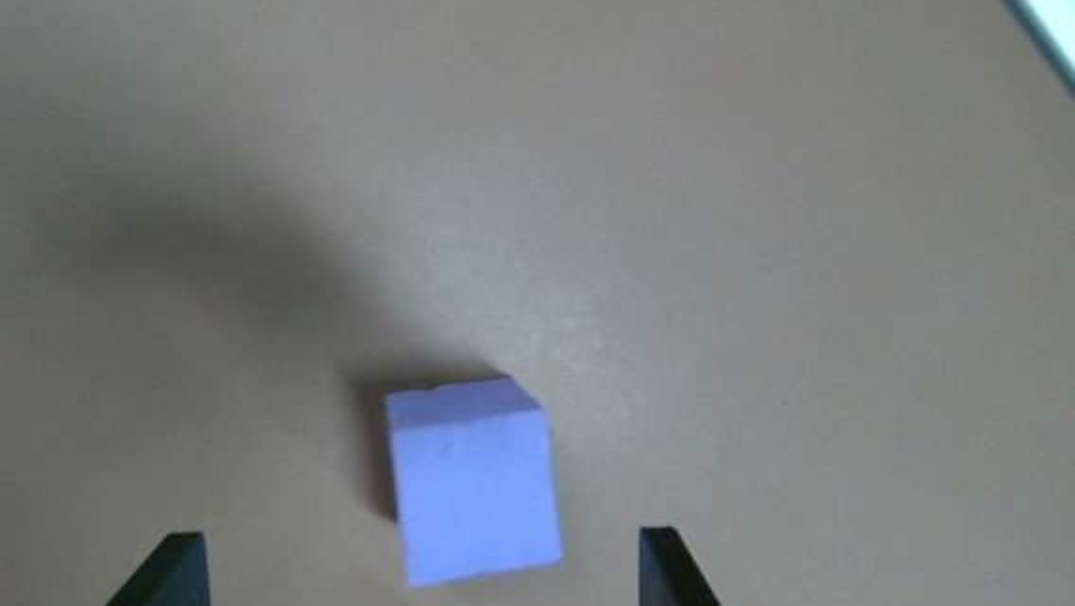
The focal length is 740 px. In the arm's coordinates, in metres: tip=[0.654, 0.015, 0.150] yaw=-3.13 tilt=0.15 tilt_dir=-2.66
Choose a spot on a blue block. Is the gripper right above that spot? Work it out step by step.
Blue block: at (466, 440)
Spot straight below the gripper: (400, 417)
Error right in the picture ~ 0.024 m
Error up in the picture ~ -0.007 m
Picture right, in the arm's axes = (cos(yaw), sin(yaw)) = (cos(-3.13), sin(-3.13)) = (-1.000, -0.012)
Picture up, in the arm's axes = (-sin(yaw), cos(yaw)) = (0.012, -1.000)
Move = error right * picture right + error up * picture up = 0.024 * (-1.000, -0.012) + (-0.007) * (0.012, -1.000) = (-0.024, 0.007) m
Goal = tip + move = (0.654, 0.015) + (-0.024, 0.007) = (0.630, 0.022) m
Length of the move = sqrt((-0.024)**2 + 0.007**2) = 0.025 m
Lined up (within 0.02 m)? 0.025 >= 0.02, so no
